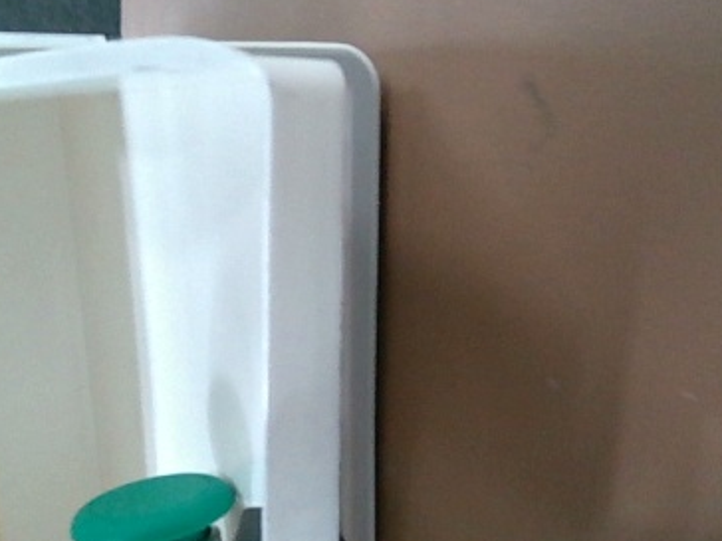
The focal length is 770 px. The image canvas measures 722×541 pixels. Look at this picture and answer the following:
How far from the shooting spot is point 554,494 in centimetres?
21.4

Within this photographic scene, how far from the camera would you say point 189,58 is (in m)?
0.162

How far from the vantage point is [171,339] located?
29.2 cm

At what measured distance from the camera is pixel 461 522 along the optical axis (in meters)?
0.258

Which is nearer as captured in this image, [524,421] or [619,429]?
[619,429]

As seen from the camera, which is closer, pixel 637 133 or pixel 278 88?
pixel 278 88

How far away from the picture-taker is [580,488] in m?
0.204

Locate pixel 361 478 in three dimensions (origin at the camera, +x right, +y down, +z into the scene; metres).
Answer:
(0.000, 0.084, 0.309)

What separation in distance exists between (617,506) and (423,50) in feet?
0.494

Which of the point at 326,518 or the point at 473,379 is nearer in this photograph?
the point at 326,518

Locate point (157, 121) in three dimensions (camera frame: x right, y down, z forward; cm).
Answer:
(-7.2, -5.3, 27.3)

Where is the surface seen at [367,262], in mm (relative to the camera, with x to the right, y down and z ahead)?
(2, -3, 291)

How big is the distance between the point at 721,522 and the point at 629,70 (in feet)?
0.337

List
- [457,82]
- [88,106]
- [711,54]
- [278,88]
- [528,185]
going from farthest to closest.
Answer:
1. [88,106]
2. [457,82]
3. [528,185]
4. [711,54]
5. [278,88]

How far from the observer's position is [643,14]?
0.567ft

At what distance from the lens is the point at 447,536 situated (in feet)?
0.876

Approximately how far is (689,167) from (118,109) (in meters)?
0.217

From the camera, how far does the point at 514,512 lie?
23.1 centimetres

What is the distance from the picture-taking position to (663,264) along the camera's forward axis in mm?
174

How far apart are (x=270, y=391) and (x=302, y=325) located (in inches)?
0.46

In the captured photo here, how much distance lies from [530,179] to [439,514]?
0.419ft

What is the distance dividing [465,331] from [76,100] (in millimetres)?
172

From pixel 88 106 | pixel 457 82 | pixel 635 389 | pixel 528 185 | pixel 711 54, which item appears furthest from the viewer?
pixel 88 106
